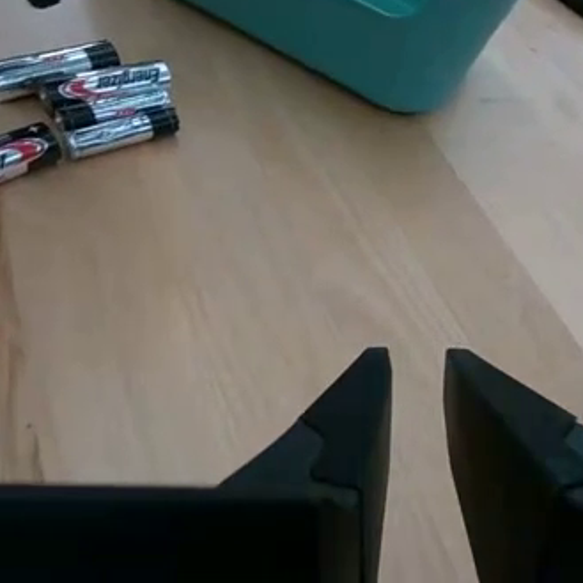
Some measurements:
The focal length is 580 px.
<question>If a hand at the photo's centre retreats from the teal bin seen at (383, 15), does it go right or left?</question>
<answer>Left.</answer>
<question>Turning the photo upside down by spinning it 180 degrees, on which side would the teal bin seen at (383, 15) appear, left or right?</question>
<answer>Left.</answer>
